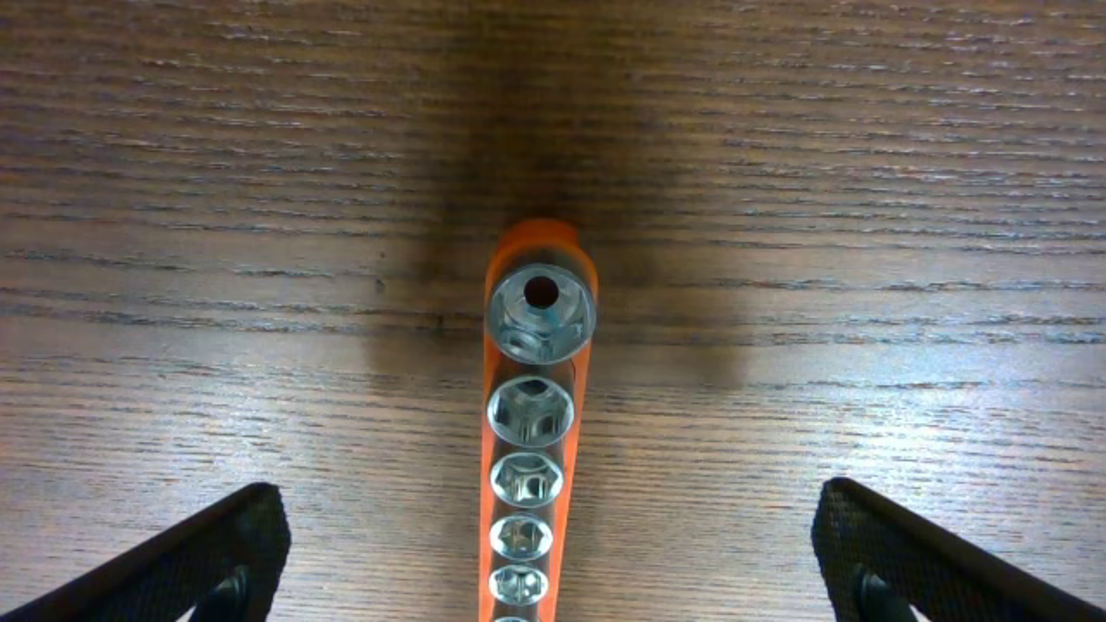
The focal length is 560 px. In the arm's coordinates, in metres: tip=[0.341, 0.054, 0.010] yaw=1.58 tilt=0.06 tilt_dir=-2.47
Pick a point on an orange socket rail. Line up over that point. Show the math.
Orange socket rail: at (540, 242)
Going straight down, the gripper lands at: (549, 510)
Error right in the image ≈ -0.002 m
Error up in the image ≈ 0.044 m
Image right, in the arm's axes = (cos(yaw), sin(yaw)) = (cos(1.58), sin(1.58)) = (-0.009, 1.000)
Image up, in the arm's axes = (-sin(yaw), cos(yaw)) = (-1.000, -0.009)
Move = error right × image right + error up × image up = -0.002 × (-0.009, 1.000) + 0.044 × (-1.000, -0.009) = (-0.044, -0.002) m
Target = tip + move = (0.341, 0.054) + (-0.044, -0.002) = (0.297, 0.052) m
Length of the move = √((-0.044)² + (-0.002)²) = 0.044 m
Lined up before moving (within 0.02 m)? 0.044 ≥ 0.02, so no
